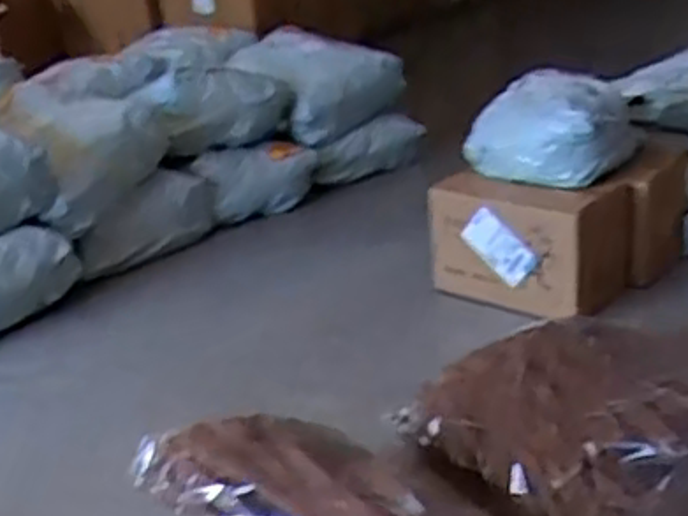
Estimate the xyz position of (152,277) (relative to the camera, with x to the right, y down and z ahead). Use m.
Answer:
(-0.375, 0.038, 1.929)

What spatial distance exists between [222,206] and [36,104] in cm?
41.9

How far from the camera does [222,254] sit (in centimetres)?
203.1

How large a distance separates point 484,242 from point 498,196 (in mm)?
86

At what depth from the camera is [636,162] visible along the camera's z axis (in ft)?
5.540

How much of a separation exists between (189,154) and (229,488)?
1187mm

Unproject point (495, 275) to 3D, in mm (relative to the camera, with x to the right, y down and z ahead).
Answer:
(249, 29, 1628)

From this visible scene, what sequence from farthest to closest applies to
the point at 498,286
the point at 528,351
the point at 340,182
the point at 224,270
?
the point at 340,182, the point at 224,270, the point at 498,286, the point at 528,351

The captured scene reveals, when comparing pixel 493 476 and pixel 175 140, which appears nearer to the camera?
pixel 493 476

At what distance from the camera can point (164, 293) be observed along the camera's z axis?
1.904m

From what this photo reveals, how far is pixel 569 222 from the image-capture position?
1461 mm

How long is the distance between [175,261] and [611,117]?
35.11 inches

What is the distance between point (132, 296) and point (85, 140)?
1.009ft

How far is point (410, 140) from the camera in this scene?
2.387 meters

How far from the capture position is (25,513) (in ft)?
4.090

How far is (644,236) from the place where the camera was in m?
1.649

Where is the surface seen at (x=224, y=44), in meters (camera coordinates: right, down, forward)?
(-0.309, -0.550, 2.558)

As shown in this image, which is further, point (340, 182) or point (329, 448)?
point (340, 182)

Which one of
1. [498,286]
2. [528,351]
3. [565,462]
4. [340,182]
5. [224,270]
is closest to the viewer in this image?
[565,462]

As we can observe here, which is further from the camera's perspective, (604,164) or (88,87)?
(88,87)

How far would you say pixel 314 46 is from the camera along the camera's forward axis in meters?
2.468

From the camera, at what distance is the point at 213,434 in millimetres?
1072

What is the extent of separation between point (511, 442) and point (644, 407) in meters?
0.150
